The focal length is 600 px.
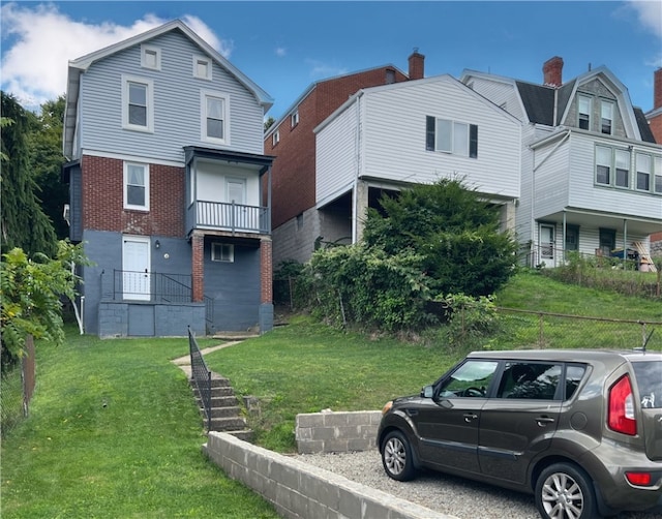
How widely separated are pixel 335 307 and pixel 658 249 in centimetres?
2394

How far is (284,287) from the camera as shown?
2477 centimetres

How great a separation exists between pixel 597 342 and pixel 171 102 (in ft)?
56.4

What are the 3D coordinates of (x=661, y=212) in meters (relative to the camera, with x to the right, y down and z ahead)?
(14.99, -2.13, 27.17)

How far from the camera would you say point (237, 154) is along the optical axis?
877 inches

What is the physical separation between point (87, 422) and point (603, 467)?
708 centimetres

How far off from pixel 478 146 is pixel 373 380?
14.8 meters

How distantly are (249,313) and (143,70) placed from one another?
10024mm

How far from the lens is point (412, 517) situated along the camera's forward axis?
3.87 m

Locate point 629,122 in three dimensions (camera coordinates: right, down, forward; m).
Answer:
(14.49, -6.65, 29.08)

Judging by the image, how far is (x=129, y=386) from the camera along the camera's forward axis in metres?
10.4

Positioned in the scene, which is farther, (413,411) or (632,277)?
(632,277)

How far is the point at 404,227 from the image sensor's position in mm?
17172

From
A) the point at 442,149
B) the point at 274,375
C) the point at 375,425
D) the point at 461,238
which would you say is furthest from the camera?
the point at 442,149

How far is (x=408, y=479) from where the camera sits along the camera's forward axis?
22.0 feet

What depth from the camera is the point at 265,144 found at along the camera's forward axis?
34.4 metres

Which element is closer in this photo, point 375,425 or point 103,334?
point 375,425

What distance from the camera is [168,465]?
23.8 feet

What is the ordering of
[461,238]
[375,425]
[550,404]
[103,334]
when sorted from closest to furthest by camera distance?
[550,404]
[375,425]
[461,238]
[103,334]

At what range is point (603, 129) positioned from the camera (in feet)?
93.1

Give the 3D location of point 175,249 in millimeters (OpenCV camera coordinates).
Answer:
(-5831, -368, 22438)

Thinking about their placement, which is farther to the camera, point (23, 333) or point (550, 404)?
point (23, 333)

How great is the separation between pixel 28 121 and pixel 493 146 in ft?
54.7
